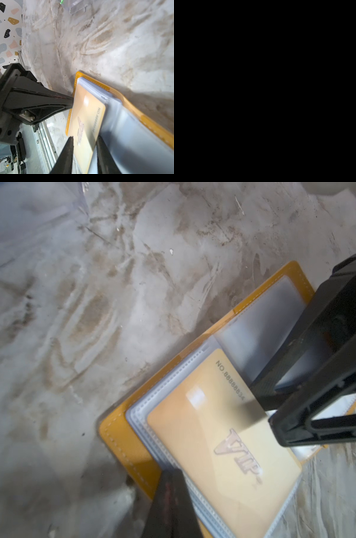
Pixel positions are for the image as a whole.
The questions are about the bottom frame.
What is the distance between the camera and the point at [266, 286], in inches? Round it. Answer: 5 inches
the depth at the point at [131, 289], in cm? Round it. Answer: 12 centimeters
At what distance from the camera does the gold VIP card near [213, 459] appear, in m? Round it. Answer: 0.10 meters
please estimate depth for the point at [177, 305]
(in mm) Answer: 131 millimeters
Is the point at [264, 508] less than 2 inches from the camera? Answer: No
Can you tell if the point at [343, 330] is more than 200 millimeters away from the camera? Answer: No
